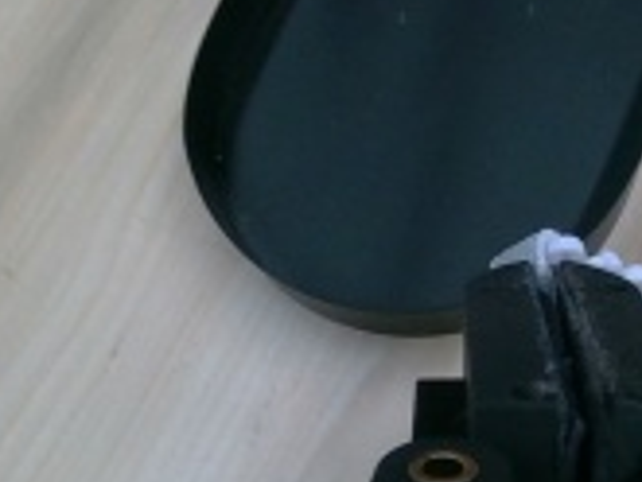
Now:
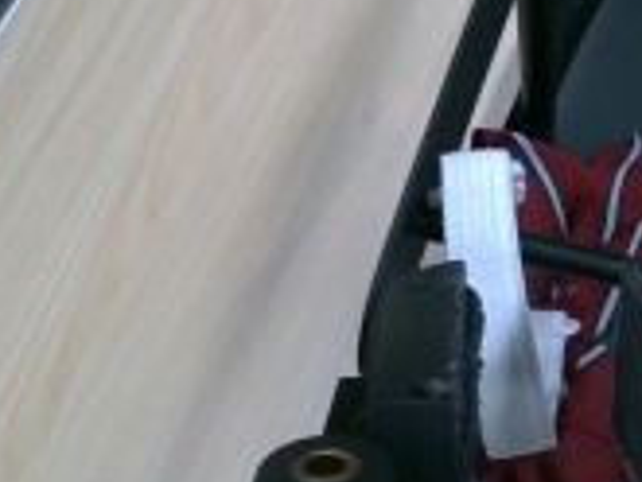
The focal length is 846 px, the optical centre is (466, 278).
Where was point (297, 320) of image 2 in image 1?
[91, 87]
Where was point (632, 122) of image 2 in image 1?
out of view
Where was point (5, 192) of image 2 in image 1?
out of view
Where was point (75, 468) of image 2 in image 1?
out of view
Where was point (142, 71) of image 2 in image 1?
out of view
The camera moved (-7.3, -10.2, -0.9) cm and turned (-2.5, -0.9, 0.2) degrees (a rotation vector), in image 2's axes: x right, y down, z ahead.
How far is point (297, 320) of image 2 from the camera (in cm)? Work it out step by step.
In image 1: (91, 87)
Lens distortion: small
Without the rotation = (91, 87) rotated by (2.5, 0.9, -0.2) degrees = (102, 51)
Parallax in y = 51 - 320 = -269 px
Pixels from centre = 51 - 278 = -227 px
Depth = (focal length * move down - pixels from centre * move ahead) / parallax = (846 * (-10.2) - (-227) * (-0.9)) / (-269) = (-8629.2 - 204.3) / (-269) = -8833.5 / (-269) = 32.8 cm
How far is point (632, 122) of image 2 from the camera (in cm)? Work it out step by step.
In image 1: out of view, so can't triangulate
Estimated depth: about 32.8 cm
